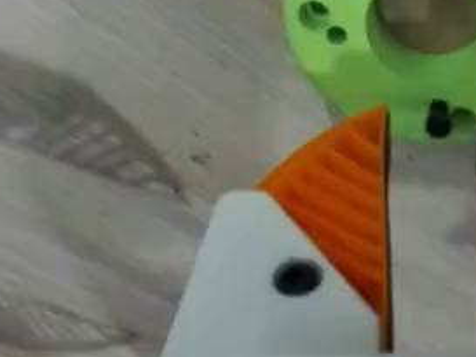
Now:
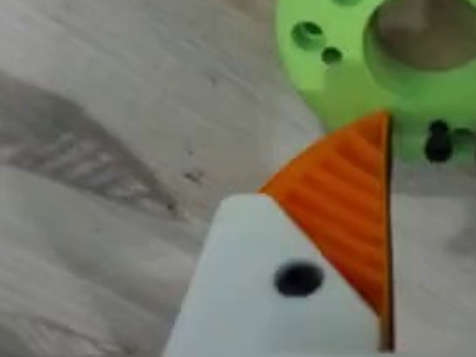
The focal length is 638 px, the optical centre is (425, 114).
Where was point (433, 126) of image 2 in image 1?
[433, 105]
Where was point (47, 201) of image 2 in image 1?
[56, 183]
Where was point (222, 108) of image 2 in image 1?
[228, 90]
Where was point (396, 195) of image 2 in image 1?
[394, 184]
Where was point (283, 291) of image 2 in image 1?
on the gripper
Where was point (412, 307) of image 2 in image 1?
[411, 290]
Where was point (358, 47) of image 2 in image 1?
[362, 27]
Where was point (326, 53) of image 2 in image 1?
[331, 32]
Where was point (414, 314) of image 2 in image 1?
[413, 298]
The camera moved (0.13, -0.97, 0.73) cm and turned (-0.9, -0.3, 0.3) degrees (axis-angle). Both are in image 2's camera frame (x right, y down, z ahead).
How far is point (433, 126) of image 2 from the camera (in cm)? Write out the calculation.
In image 1: (433, 105)
Lens distortion: small
Corrected for the turn = (433, 105) rotated by (0.9, 0.3, -0.3) degrees = (436, 95)
Parallax in y = 95 - 126 = -31 px
Pixels from centre = 95 - 114 = -19 px
Depth = (focal length · move down - pixels from centre · move ahead) / parallax = (638 · (-0.97) - (-19) · 0.73) / (-31) = (-618.86 - (-13.87)) / (-31) = -604.99 / (-31) = 19.5 cm
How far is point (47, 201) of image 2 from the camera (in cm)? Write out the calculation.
In image 1: (56, 183)
Lens distortion: small
Corrected for the turn = (56, 183) rotated by (0.9, 0.3, -0.3) degrees = (61, 175)
Parallax in y = 175 - 201 = -26 px
Pixels from centre = 175 - 114 = 61 px
Depth = (focal length · move down - pixels from centre · move ahead) / parallax = (638 · (-0.97) - 61 · 0.73) / (-26) = (-618.86 - 44.53) / (-26) = -663.39 / (-26) = 25.5 cm
